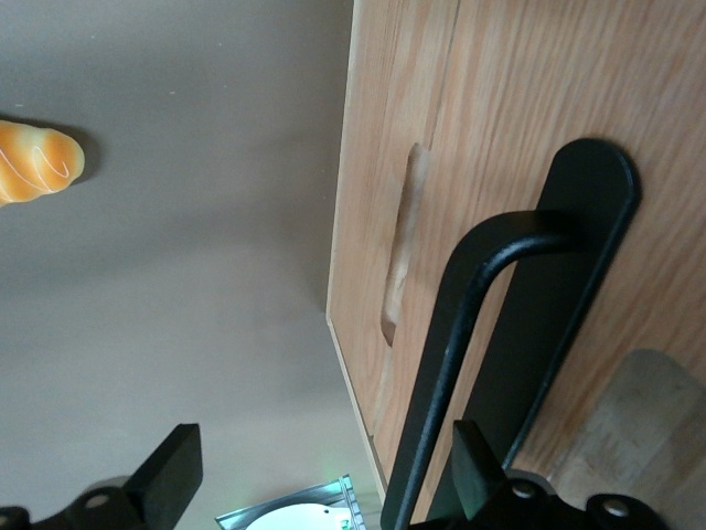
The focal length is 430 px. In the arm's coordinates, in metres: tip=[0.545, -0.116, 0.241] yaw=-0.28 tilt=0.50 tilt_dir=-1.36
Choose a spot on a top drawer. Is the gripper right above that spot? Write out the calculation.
Top drawer: at (650, 122)
Going straight down, the gripper lands at: (268, 178)
Offset right in the picture ~ 0.074 m
Offset up in the picture ~ 0.110 m
Picture right, in the arm's axes = (cos(yaw), sin(yaw)) = (cos(-0.28), sin(-0.28)) = (0.961, -0.276)
Picture up, in the arm's axes = (-sin(yaw), cos(yaw)) = (0.276, 0.961)
Move = offset right * picture right + offset up * picture up = 0.074 * (0.961, -0.276) + 0.110 * (0.276, 0.961) = (0.101, 0.085) m
Target = tip + move = (0.545, -0.116) + (0.101, 0.085) = (0.646, -0.031) m
Distance to move = sqrt(0.101**2 + 0.085**2) = 0.132 m
Lined up (within 0.02 m)? 0.132 >= 0.02, so no
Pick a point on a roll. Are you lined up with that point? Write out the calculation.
Roll: at (36, 163)
Going straight down, the gripper lands at: (268, 178)
Offset right in the picture ~ -0.149 m
Offset up in the picture ~ 0.037 m
Picture right, in the arm's axes = (cos(yaw), sin(yaw)) = (cos(-0.28), sin(-0.28)) = (0.961, -0.276)
Picture up, in the arm's axes = (-sin(yaw), cos(yaw)) = (0.276, 0.961)
Move = offset right * picture right + offset up * picture up = -0.149 * (0.961, -0.276) + 0.037 * (0.276, 0.961) = (-0.133, 0.077) m
Target = tip + move = (0.545, -0.116) + (-0.133, 0.077) = (0.412, -0.039) m
Distance to move = sqrt((-0.133)**2 + 0.077**2) = 0.154 m
Lined up (within 0.02 m)? 0.154 >= 0.02, so no
